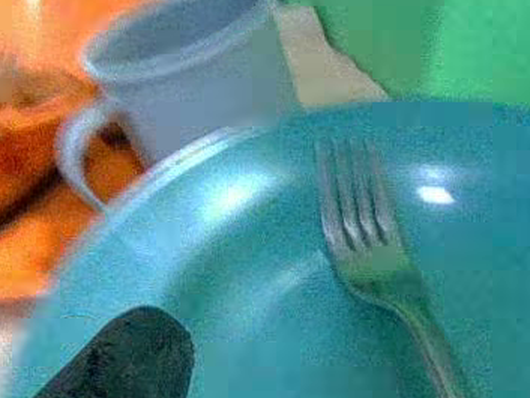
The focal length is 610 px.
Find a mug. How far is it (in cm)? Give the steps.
Location: (192, 65)
Endpoints: (57, 141), (277, 30)
Size in the image = √((277 − 57)² + (141 − 30)²) = 246 px
Physical size ≈ 9.6 cm
Depth = focal length × physical size / size in the image = 610 × 9.6 / 246 = 23.8 cm
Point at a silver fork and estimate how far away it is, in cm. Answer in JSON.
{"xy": [376, 271], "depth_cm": 19.0}
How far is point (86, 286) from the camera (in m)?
0.16
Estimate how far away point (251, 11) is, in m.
0.25
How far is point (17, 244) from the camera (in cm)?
26.9
